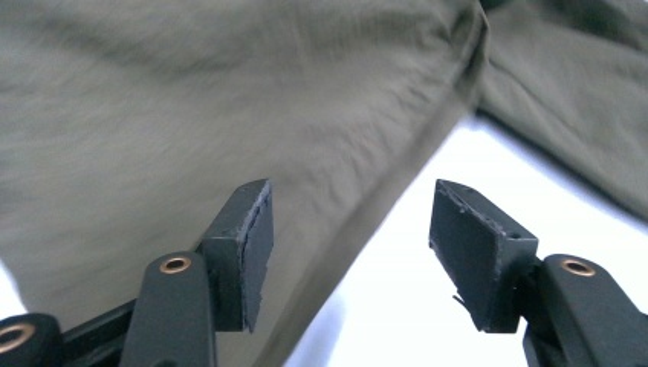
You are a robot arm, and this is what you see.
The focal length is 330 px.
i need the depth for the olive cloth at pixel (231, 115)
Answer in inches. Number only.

7.4

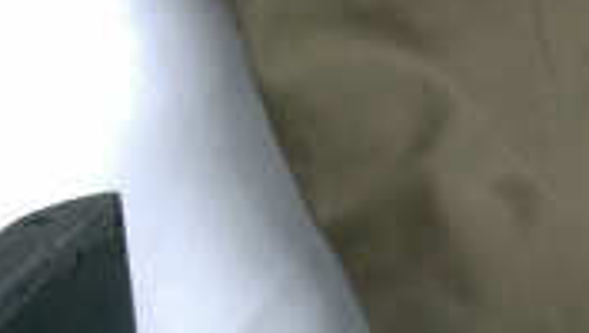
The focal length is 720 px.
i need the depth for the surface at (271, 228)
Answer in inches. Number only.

5.8

